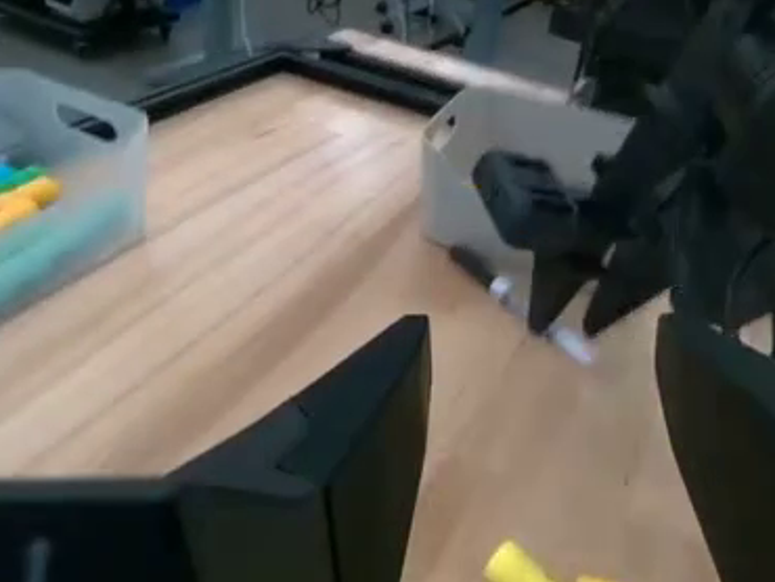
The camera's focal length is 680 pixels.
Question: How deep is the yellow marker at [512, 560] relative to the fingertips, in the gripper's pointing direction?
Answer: roughly 5.0 inches

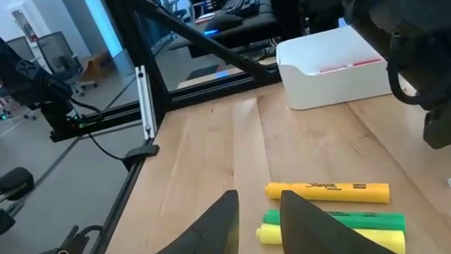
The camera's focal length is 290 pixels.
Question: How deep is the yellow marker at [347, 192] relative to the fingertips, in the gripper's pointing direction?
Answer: roughly 5.9 inches

